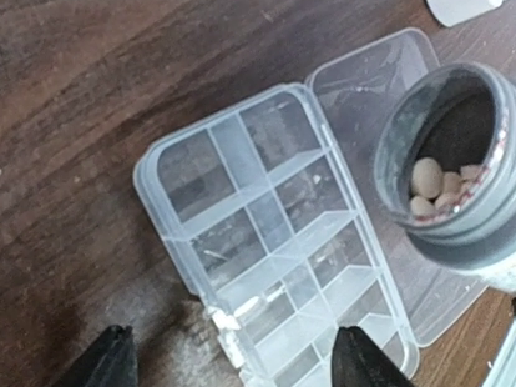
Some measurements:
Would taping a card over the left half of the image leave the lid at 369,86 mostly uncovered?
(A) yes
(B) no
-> A
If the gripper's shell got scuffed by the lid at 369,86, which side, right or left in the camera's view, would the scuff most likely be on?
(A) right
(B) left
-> A
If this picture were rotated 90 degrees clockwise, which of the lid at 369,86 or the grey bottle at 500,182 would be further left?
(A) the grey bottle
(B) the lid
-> A
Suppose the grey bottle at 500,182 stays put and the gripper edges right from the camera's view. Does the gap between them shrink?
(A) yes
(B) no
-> A
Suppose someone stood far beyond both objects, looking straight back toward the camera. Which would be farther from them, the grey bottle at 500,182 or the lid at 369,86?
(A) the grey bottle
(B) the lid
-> A
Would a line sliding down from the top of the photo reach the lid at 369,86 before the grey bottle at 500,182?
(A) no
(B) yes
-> B
